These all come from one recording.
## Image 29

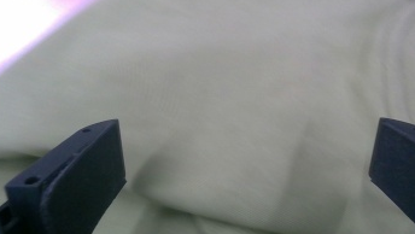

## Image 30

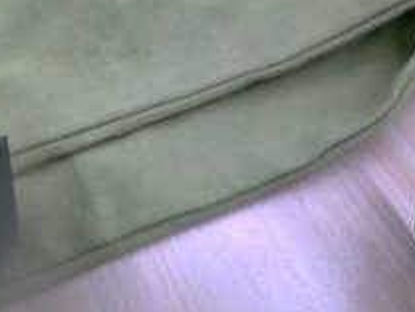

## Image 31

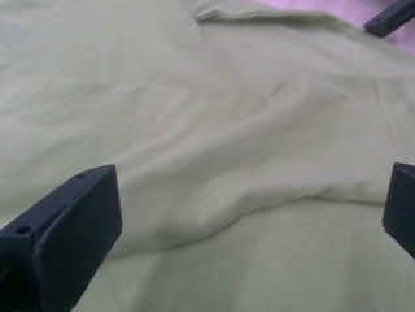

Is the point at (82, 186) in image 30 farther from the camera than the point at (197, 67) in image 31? No.
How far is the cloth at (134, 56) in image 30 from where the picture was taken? 117 millimetres.
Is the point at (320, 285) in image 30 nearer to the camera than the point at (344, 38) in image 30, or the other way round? The point at (320, 285) in image 30.
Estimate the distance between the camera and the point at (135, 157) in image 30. 105 millimetres.
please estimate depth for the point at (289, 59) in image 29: 161 millimetres.
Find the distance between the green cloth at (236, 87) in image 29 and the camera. 152 millimetres.
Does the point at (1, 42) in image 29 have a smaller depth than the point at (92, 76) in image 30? No.
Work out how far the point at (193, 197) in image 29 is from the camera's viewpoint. 123 millimetres.
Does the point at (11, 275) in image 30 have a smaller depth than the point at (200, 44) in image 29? Yes.
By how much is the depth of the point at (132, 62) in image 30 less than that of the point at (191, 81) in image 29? 39 millimetres.
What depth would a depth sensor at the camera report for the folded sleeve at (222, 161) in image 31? 172 millimetres.
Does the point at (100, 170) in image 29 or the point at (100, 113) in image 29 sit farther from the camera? The point at (100, 113) in image 29.
